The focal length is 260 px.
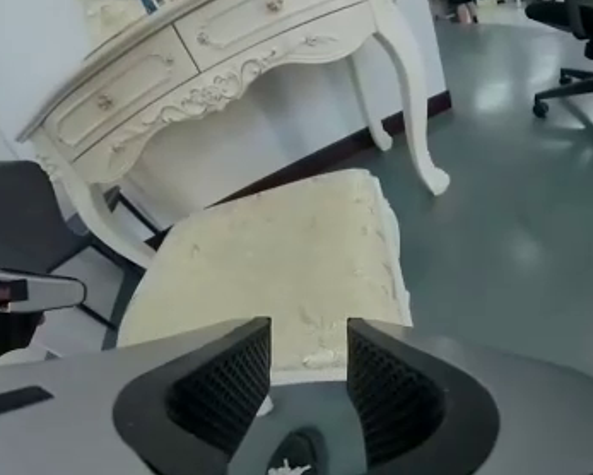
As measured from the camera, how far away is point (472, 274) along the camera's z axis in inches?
22.06

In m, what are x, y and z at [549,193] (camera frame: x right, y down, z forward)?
(0.740, -0.097, 0.551)

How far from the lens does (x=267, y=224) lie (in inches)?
12.97

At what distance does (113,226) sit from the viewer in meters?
0.642

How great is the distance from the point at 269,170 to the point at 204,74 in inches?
24.96

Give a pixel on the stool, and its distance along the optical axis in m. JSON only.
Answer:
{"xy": [270, 248], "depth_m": 0.299}

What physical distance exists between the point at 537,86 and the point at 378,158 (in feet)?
3.160

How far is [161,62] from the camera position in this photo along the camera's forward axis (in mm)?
421

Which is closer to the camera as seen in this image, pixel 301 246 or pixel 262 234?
pixel 301 246

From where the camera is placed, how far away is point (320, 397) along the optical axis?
0.574m

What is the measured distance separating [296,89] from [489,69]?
50.77 inches

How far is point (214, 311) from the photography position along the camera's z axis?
273mm

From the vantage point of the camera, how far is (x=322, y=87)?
893 mm

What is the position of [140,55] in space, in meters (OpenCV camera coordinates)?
(-0.325, -0.351, 0.399)

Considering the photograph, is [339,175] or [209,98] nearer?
[339,175]

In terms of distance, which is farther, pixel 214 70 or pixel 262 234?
pixel 214 70

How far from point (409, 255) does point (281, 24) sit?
2.124 ft

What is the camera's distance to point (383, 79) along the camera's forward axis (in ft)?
2.934
